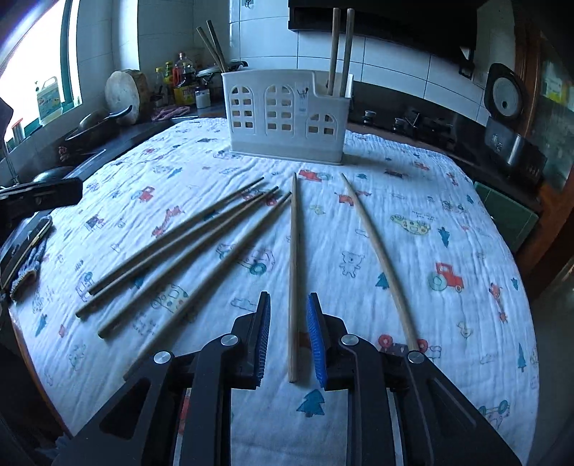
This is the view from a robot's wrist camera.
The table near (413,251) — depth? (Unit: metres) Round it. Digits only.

0.19

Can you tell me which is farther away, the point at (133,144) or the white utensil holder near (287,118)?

point at (133,144)

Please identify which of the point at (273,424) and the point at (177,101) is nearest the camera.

point at (273,424)

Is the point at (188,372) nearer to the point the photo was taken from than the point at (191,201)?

yep

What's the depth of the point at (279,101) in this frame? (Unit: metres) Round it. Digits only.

0.26

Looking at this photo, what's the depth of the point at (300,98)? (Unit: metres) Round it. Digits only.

0.25

